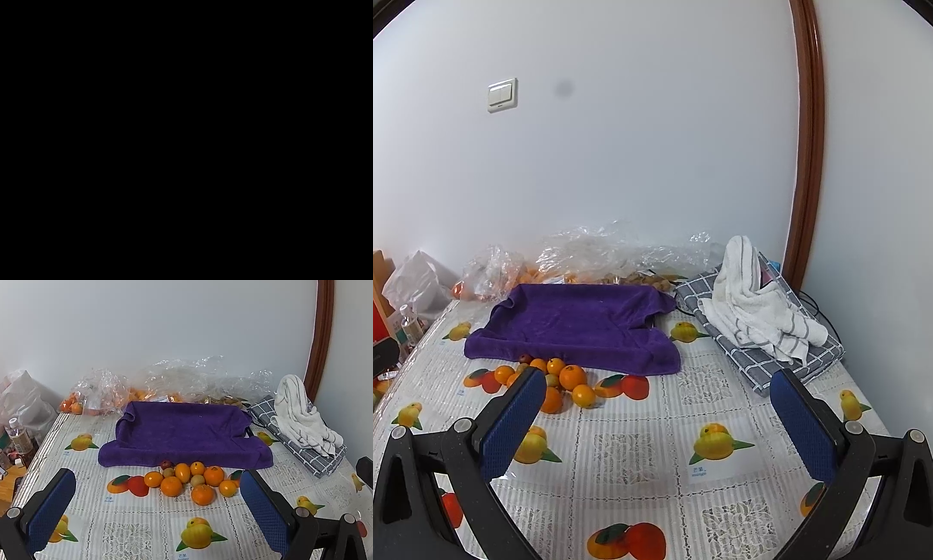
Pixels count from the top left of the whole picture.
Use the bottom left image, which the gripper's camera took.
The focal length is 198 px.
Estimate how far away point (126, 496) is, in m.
0.346
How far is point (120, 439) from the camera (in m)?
0.439
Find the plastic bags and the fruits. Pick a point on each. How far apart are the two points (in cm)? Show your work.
Plastic bags: at (177, 377), depth: about 62.3 cm
Fruits: at (182, 471), depth: about 37.4 cm
Gap across the image: about 23.0 cm
Depth gap = 62.3 - 37.4 = 24.9 cm
Straight-line distance = sqrt(gap across the image^2 + depth gap^2) = sqrt(23.0^2 + 24.9^2) = 33.9 cm
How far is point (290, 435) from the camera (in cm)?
44.9
